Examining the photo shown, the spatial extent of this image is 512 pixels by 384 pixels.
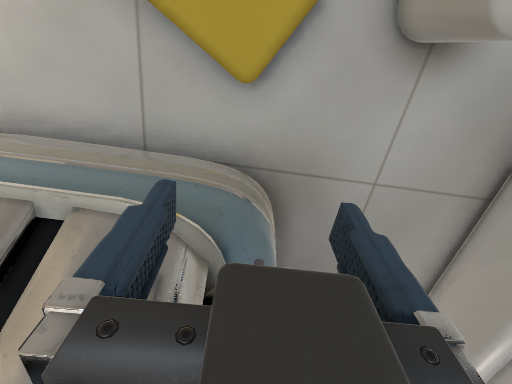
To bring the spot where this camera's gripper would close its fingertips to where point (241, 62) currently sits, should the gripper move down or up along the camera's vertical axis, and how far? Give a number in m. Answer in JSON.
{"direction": "up", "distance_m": 0.144}

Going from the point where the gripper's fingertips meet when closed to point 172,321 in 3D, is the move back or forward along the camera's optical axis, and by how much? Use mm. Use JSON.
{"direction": "back", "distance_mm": 93}

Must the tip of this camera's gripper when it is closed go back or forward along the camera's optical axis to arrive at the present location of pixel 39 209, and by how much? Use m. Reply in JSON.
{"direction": "forward", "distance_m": 0.036}

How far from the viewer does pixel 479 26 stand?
0.19 m

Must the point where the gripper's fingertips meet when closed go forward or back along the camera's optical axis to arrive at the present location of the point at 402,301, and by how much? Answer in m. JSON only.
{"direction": "back", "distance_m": 0.063}

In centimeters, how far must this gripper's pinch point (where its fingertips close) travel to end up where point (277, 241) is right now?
28.1

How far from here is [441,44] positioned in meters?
0.29

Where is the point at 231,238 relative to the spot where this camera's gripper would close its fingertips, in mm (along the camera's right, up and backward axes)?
(-23, -31, -87)

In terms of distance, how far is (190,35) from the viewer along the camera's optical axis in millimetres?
263

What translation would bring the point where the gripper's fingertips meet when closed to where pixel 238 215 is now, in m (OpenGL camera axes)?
(-0.018, -0.012, -0.106)

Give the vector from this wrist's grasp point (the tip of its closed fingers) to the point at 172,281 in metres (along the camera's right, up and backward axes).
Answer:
(-0.060, -0.052, -0.030)

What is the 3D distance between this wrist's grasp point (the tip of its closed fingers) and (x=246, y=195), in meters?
0.14

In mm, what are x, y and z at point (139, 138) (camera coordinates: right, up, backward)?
(-152, 70, -344)

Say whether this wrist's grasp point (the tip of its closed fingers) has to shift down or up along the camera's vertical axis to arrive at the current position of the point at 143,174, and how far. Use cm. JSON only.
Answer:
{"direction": "up", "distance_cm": 3.0}

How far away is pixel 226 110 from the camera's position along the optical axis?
327 mm

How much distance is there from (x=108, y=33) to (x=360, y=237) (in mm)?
329

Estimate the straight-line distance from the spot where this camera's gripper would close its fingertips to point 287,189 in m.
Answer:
0.23

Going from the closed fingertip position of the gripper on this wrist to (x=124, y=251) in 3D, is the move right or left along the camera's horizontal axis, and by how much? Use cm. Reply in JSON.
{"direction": "left", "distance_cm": 4.8}

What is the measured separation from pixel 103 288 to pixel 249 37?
0.26 m

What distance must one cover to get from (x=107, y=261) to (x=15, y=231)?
0.470 feet
